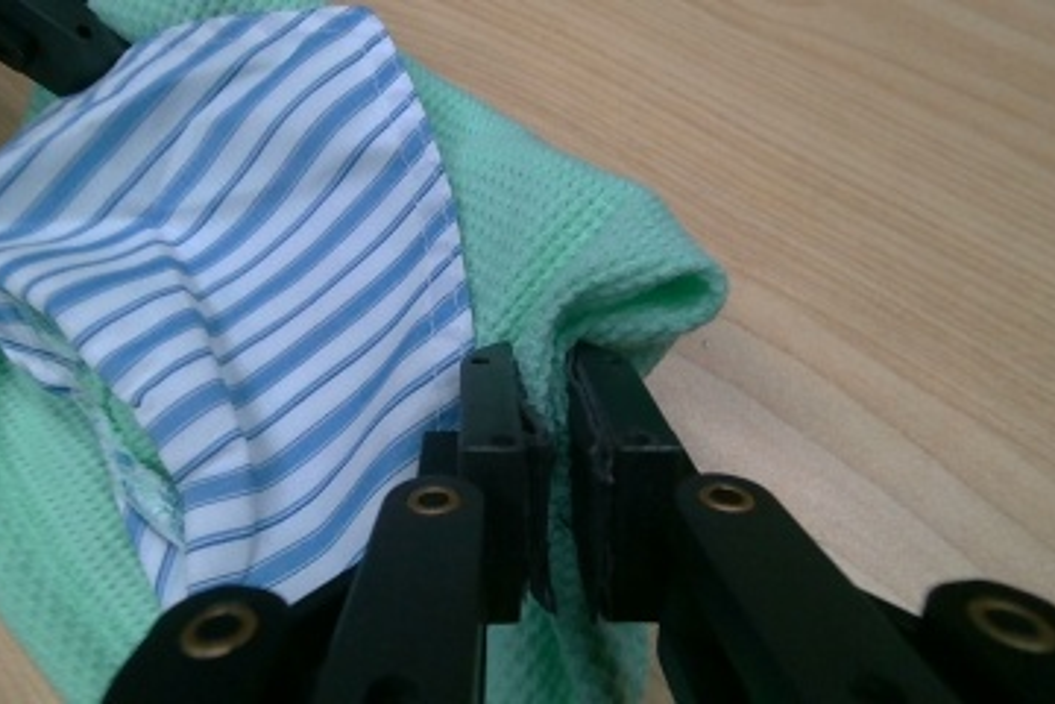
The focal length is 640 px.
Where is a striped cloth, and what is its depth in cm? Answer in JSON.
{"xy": [194, 250], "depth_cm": 12.7}
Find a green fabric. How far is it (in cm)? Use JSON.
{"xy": [593, 271], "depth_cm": 9.4}
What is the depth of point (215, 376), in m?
0.103
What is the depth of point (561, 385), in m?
0.094
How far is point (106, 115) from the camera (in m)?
0.115
